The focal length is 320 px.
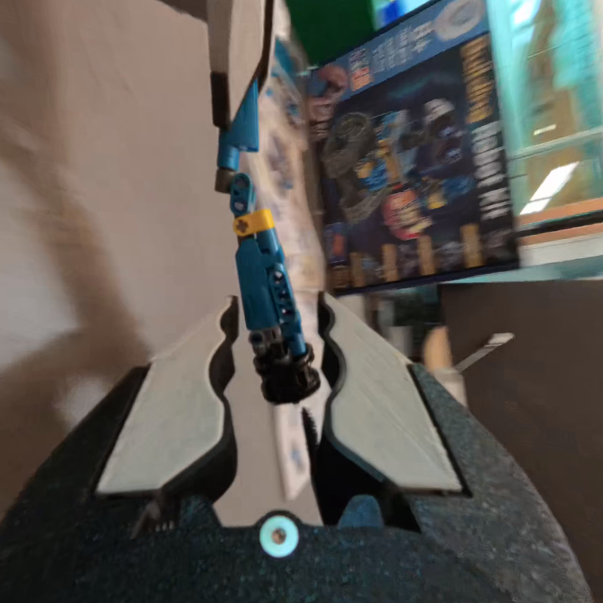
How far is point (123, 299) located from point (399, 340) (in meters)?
4.12

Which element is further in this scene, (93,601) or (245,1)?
(245,1)

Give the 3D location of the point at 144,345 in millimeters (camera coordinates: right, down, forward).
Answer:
(-79, 23, 154)

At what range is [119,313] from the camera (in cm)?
14.4

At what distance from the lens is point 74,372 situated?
0.393ft

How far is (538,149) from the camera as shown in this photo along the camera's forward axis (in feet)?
12.07

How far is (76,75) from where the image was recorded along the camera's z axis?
0.15m

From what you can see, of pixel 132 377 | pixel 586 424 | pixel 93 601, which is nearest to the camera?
pixel 93 601

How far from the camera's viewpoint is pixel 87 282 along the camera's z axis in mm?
132

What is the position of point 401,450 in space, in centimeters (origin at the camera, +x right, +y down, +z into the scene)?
(2.1, 3.3, 6.8)

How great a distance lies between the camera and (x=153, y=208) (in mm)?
175

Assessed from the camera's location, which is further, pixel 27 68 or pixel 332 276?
pixel 332 276

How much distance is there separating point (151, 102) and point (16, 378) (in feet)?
0.53

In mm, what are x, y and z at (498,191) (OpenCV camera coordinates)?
(209, -113, 373)

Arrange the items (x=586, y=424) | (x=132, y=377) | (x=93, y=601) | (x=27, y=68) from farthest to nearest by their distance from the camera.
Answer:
1. (x=586, y=424)
2. (x=27, y=68)
3. (x=132, y=377)
4. (x=93, y=601)

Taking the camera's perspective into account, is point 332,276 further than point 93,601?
Yes

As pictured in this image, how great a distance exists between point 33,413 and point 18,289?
44 mm

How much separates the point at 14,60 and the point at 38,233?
64 millimetres

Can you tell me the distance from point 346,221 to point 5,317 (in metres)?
0.40

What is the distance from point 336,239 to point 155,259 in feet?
1.05

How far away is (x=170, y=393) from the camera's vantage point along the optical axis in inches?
3.14

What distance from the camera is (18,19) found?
0.13 m

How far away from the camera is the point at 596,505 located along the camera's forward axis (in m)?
0.34
